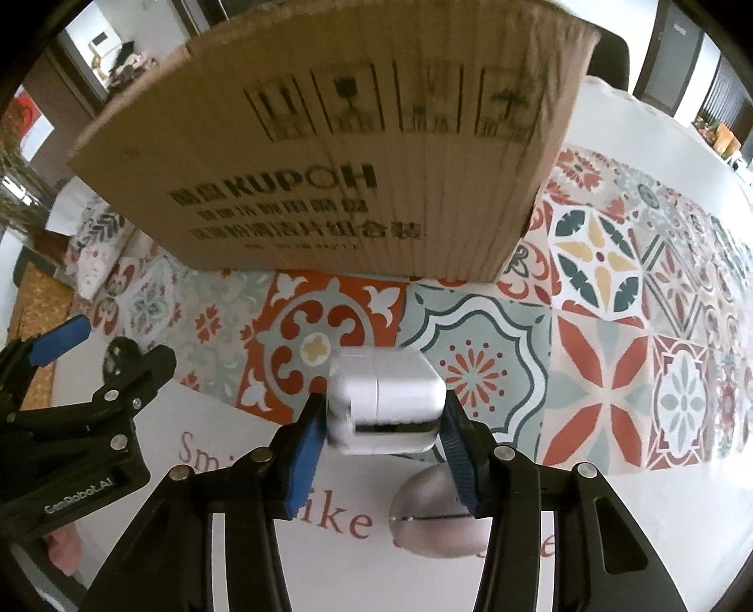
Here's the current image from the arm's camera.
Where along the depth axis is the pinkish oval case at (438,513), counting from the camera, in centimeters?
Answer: It's 10.8cm away.
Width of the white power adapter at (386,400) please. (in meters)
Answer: I'd say 0.043m.
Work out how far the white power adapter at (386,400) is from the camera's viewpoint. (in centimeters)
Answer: I'd say 10.0cm.
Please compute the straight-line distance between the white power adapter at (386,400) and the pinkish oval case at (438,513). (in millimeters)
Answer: About 63mm.
